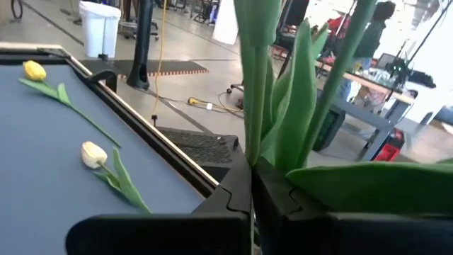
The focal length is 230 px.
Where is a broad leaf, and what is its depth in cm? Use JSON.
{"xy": [37, 85], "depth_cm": 49.0}
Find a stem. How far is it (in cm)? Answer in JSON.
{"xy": [76, 110], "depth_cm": 48.6}
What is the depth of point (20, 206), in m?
0.280
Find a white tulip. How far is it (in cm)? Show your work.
Location: (93, 153)
Edge pixels: (84, 162), (99, 147)
Size in the image = √((99 - 84)² + (162 - 147)²) = 21 px
Real size ≈ 3.2 cm
Depth = focal length × real size / size in the image = 230 × 3.2 / 21 = 35.0 cm
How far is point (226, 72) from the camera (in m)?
4.213
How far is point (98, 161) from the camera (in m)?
0.355
